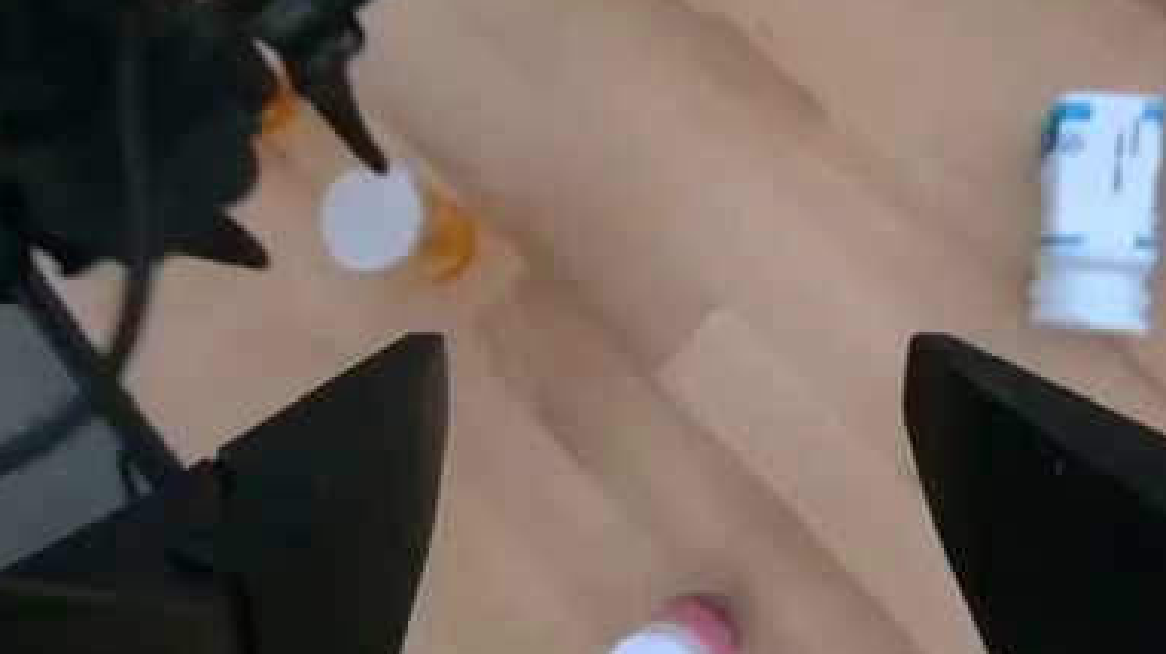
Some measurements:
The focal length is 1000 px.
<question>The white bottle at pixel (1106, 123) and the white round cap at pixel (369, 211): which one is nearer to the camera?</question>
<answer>The white bottle</answer>
